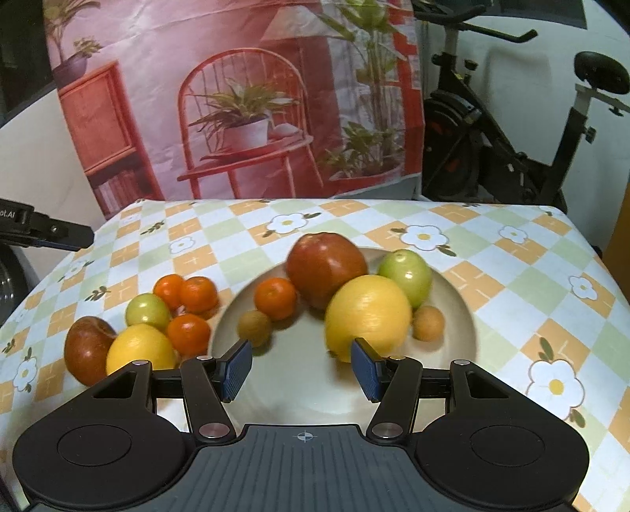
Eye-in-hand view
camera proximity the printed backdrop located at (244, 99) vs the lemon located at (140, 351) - the lemon
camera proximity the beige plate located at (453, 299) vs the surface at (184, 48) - the beige plate located at (453, 299)
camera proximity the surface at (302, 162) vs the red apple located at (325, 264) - the red apple located at (325, 264)
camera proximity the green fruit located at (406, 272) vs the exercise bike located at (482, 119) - the green fruit
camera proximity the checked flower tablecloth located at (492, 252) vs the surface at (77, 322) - the surface at (77, 322)
